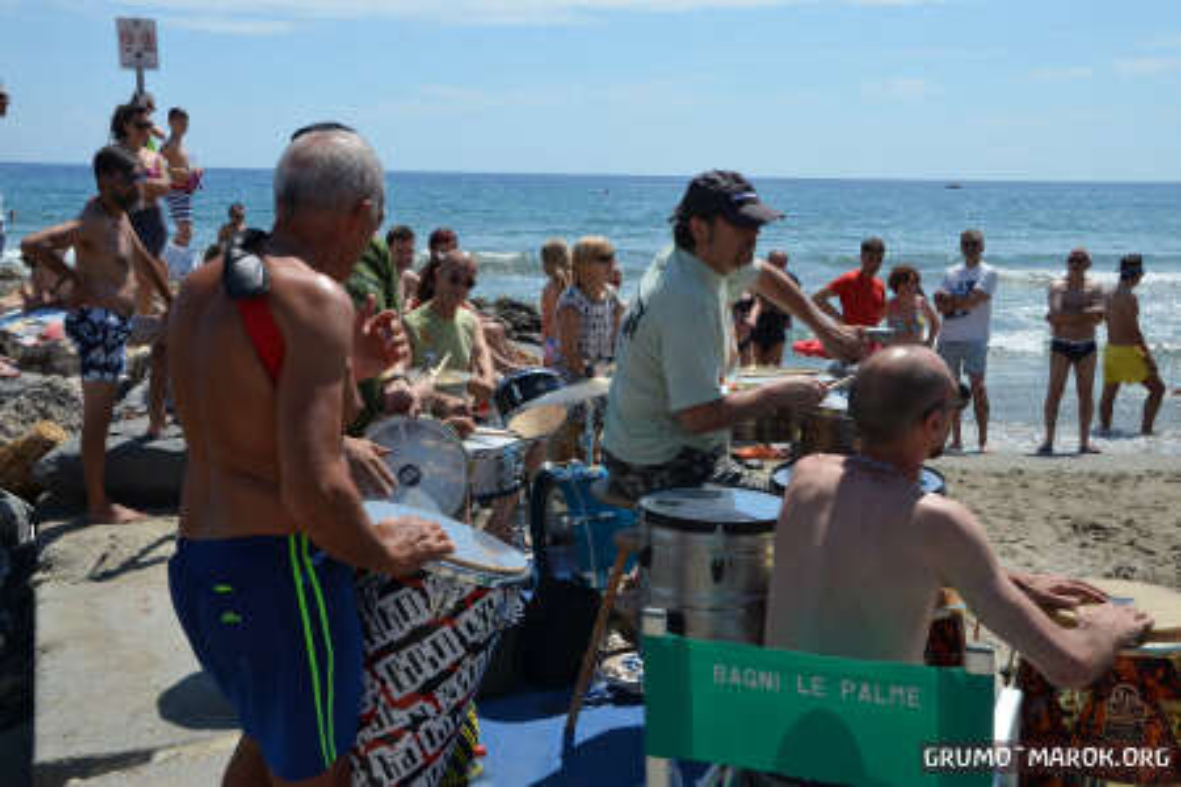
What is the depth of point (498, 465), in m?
5.152
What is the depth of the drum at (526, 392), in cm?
603.5
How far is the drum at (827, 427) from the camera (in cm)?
426.6
